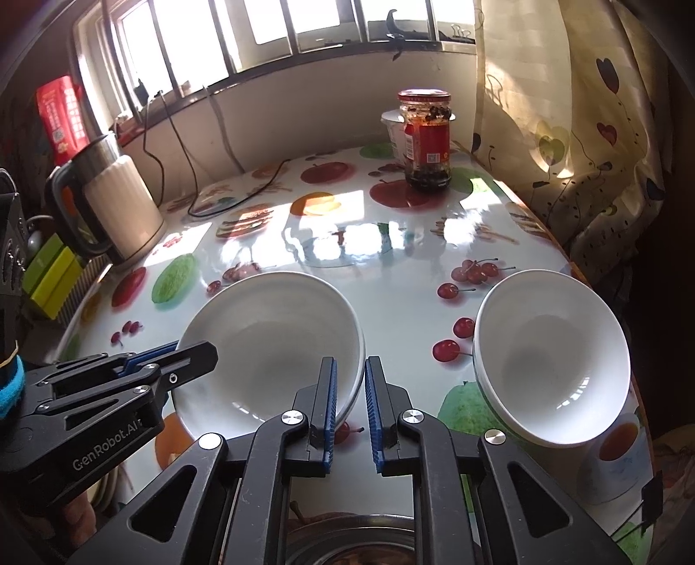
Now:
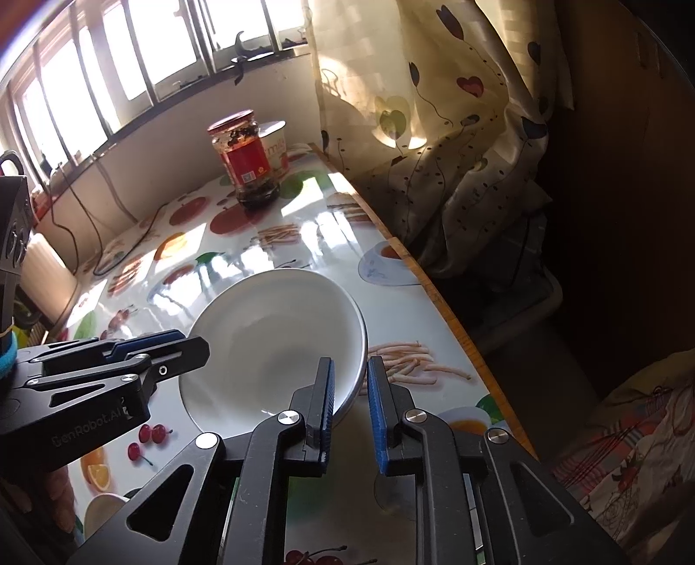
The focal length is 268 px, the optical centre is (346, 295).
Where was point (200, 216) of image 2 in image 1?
[347, 181]
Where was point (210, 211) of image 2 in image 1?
[361, 179]
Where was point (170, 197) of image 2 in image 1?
[291, 155]
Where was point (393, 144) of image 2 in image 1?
[546, 169]
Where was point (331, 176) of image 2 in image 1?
[498, 183]
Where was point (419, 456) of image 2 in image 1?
on the gripper
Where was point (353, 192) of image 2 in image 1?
[525, 206]
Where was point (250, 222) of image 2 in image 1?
[426, 204]
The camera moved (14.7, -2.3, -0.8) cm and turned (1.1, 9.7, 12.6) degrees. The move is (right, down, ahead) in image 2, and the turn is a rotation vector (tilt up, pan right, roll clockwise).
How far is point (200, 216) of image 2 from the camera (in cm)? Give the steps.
Match in image 1: (347, 181)
Lens distortion: too large to triangulate
Depth by eye ≈ 38.6 cm
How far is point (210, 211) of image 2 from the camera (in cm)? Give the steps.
Match in image 1: (361, 179)
Lens distortion: too large to triangulate
Depth by eye ≈ 38.7 cm
